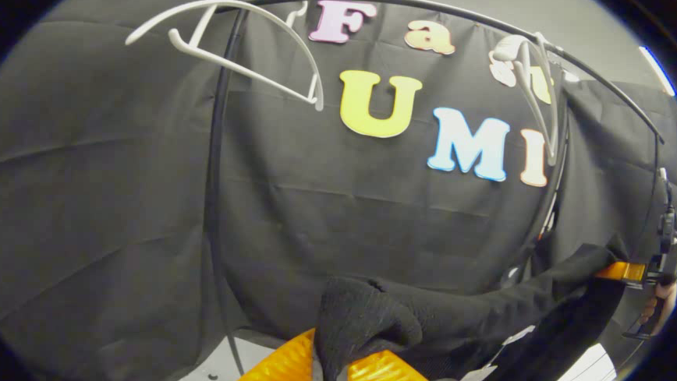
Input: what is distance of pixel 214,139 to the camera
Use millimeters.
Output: approximately 342 millimeters
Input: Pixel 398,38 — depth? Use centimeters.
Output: approximately 91.0 centimeters
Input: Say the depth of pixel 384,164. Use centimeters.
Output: approximately 91.0 centimeters
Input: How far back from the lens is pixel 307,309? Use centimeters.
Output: approximately 100.7 centimeters
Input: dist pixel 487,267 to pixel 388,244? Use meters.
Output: approximately 0.492 meters
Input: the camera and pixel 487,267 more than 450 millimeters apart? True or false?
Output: true
